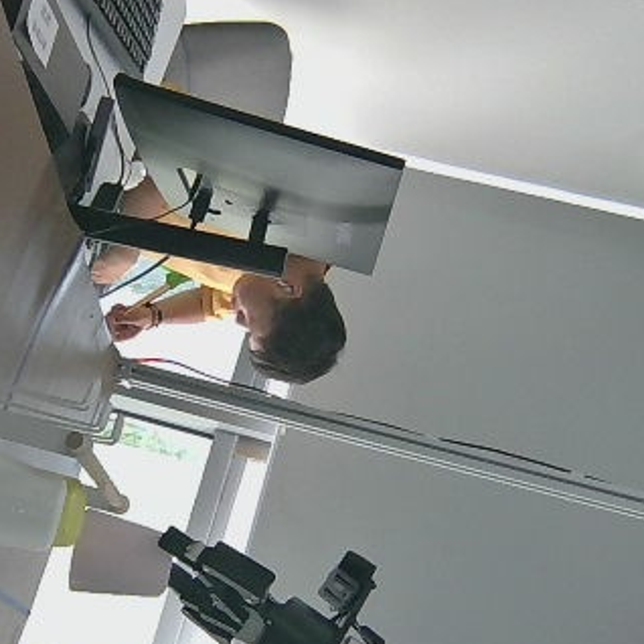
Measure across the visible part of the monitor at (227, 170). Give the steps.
Actual span: about 31.1 cm
Opposite edges: (135, 142), (387, 218)
Apparent span = sqrt((387 - 135)^2 + (218 - 142)^2) = 263 px
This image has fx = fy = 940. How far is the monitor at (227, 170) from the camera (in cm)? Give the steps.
Distance = focal length * actual span / apparent span = 940 * 31.1 / 263 = 111.2 cm
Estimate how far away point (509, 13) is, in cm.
220.8
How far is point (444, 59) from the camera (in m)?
2.426
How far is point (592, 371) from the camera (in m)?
2.666
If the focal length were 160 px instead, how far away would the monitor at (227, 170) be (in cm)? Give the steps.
Distance = focal length * actual span / apparent span = 160 * 31.1 / 263 = 18.9 cm
